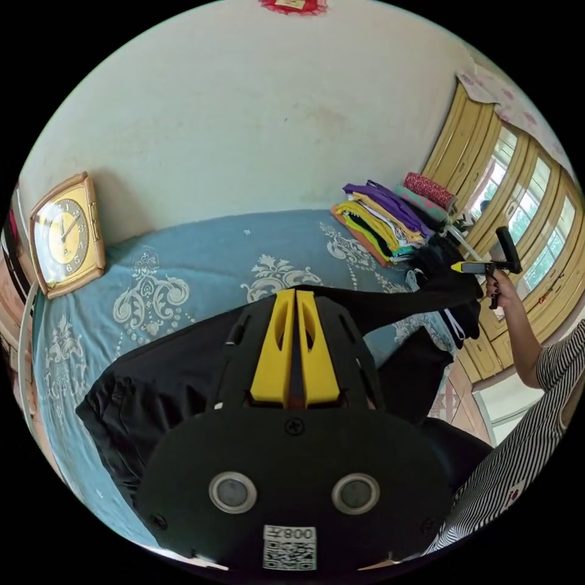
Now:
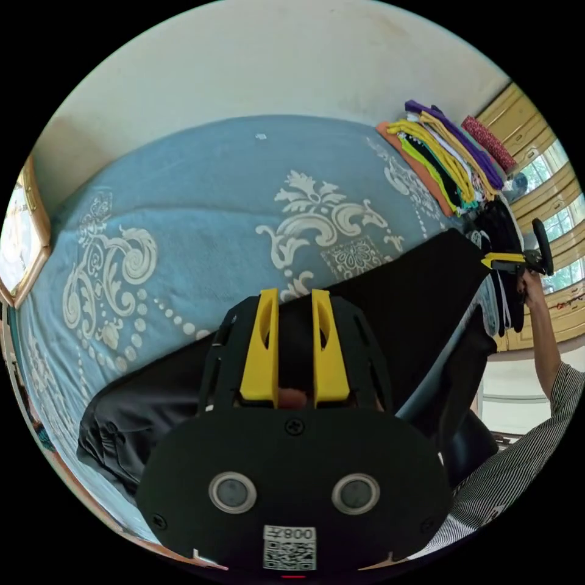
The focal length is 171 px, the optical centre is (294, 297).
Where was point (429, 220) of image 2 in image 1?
[363, 273]
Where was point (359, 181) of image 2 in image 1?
[305, 256]
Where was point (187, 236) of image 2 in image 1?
[205, 285]
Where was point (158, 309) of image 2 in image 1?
[187, 318]
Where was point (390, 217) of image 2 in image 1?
[324, 275]
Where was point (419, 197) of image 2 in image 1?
[356, 257]
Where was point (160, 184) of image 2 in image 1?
[190, 256]
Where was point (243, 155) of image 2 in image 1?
[236, 244]
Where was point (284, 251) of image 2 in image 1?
[254, 296]
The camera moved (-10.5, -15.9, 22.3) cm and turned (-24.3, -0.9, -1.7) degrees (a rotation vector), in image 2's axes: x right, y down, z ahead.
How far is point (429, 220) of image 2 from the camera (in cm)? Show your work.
Same point in image 1: (363, 273)
Lens distortion: too large to triangulate
Depth ~ 42.9 cm
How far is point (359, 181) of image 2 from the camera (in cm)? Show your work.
Same point in image 1: (305, 256)
Lens distortion: too large to triangulate
Depth ~ 37.1 cm
